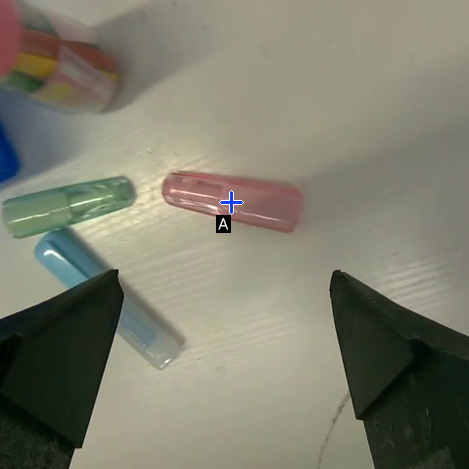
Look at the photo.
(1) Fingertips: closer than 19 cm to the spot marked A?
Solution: yes
